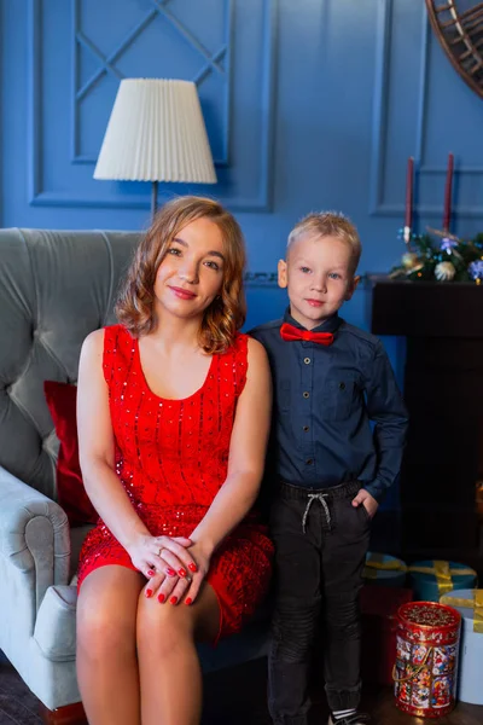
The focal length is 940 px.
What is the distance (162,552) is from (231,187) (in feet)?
5.56

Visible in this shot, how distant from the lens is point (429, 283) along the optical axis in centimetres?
269

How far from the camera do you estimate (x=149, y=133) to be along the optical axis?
2.65 meters

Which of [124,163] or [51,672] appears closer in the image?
[51,672]

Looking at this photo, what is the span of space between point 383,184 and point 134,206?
2.65 feet

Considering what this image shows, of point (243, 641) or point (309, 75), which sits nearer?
point (243, 641)

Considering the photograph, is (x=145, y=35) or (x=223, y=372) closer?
(x=223, y=372)

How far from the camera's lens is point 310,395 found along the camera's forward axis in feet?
6.20

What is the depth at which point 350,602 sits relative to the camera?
6.40ft

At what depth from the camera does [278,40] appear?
2969mm

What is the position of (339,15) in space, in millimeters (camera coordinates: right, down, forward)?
(309, -1090, 2965)

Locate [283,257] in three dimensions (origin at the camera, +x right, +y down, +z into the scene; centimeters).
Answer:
(14, -34, 311)

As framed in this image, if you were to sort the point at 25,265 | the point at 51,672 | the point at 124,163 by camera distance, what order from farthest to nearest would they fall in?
the point at 124,163 → the point at 25,265 → the point at 51,672

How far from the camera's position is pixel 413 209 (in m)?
3.06

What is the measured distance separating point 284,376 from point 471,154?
57.9 inches

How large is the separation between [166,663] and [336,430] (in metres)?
0.59

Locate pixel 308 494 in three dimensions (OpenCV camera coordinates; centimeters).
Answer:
(13, 26, 189)

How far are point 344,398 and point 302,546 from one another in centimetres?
31

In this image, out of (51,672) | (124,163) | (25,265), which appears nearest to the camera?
(51,672)

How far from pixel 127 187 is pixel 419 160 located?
3.10 ft

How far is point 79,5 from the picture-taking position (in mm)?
2926

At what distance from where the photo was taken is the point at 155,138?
265 centimetres

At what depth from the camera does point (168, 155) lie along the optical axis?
265cm
